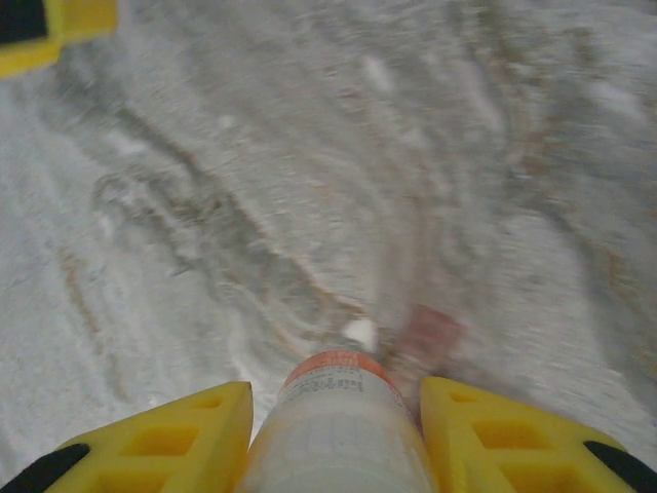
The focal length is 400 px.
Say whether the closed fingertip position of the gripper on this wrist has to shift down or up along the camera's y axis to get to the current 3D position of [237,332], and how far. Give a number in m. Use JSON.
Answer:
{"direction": "down", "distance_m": 0.021}

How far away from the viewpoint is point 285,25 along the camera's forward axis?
0.30 meters

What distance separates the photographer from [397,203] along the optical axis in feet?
0.86

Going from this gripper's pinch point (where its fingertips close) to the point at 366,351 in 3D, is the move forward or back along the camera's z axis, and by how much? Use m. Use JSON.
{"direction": "forward", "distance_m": 0.155}

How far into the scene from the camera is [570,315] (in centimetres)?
23.4

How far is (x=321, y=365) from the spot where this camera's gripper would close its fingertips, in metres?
0.01

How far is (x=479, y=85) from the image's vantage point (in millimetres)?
269

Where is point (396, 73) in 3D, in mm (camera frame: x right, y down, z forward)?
(47, -122, 280)

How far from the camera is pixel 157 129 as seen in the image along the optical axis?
30.1cm

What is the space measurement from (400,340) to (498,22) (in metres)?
0.23

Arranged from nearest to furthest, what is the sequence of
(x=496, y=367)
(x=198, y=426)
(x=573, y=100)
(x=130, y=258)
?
(x=198, y=426)
(x=496, y=367)
(x=573, y=100)
(x=130, y=258)

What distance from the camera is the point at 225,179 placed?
28.5 centimetres

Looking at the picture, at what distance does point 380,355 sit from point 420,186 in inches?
4.38

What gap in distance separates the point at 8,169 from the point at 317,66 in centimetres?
25.7

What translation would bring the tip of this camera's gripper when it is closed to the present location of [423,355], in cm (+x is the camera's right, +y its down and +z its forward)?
(5.6, 3.1, 14.9)

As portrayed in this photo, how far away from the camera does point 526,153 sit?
0.26 meters

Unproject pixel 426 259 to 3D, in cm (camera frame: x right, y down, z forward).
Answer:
(6.1, 0.8, 25.3)

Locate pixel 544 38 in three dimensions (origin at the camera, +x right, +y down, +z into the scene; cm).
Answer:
(14.5, -14.1, 26.8)

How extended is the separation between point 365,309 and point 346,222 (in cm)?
5.8

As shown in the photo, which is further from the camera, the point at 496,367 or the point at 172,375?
the point at 172,375

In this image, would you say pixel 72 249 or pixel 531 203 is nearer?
pixel 531 203

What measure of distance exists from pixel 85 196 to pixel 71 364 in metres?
0.12

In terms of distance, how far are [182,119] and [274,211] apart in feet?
0.34

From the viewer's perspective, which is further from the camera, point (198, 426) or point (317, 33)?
point (317, 33)

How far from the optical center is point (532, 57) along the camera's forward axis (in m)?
0.27

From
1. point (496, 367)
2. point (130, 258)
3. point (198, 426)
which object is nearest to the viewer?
point (198, 426)

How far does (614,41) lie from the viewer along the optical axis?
26.0cm
